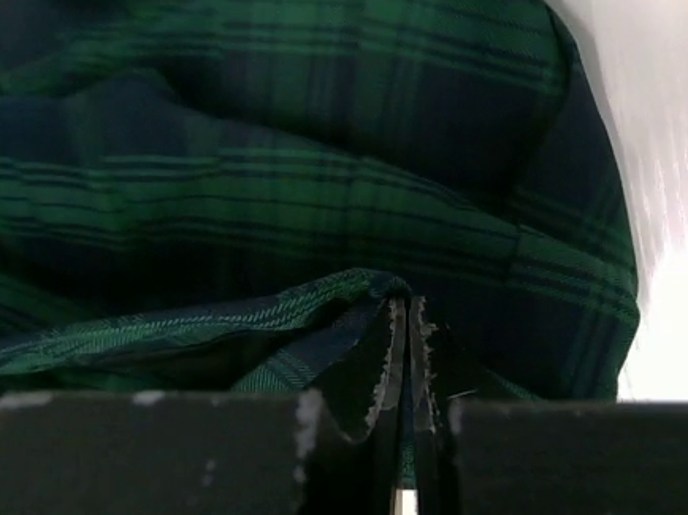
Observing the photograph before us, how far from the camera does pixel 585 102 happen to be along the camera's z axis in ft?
0.68

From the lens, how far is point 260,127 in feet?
0.78

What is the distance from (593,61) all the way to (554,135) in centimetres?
3.3

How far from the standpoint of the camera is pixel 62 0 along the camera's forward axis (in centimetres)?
30.8

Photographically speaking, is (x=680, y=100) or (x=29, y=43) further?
(x=29, y=43)

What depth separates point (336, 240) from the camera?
0.778 feet

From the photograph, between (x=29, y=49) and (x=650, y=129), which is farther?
(x=29, y=49)

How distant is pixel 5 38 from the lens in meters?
0.32

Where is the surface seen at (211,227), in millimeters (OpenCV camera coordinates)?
(-53, -14, 259)

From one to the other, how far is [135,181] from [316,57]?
0.09 metres

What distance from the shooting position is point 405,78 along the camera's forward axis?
221 millimetres

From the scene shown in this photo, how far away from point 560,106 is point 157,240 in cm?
17.1

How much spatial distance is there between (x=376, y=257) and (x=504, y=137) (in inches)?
2.51

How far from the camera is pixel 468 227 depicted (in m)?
0.22

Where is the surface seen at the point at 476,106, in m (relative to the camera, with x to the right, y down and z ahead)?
(0.046, -0.055, 0.217)

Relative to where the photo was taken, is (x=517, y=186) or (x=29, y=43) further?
(x=29, y=43)

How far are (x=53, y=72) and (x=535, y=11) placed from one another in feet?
0.75

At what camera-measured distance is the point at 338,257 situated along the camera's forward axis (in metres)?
0.24

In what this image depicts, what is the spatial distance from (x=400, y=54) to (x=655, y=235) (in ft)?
0.38

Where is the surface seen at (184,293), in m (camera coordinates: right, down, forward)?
(-0.067, 0.014, 0.275)

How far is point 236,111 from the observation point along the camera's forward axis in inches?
10.01
